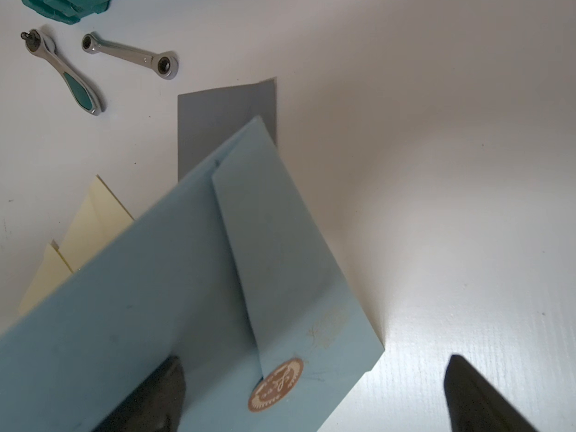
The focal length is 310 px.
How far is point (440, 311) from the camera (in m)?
0.227
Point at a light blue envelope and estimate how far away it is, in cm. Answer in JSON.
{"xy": [148, 312], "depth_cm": 8.2}
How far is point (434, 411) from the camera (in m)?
0.228
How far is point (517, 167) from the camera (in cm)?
21.2
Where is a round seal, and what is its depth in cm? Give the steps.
Pixel: (276, 384)
Opposite edges: (249, 408), (303, 363)
Apparent size = sqrt((303 - 249)^2 + (408 - 363)^2) = 70 px
True size: about 3.3 cm
Distance = focal length * true size / apparent size = 310 * 3.3 / 70 = 14.6 cm
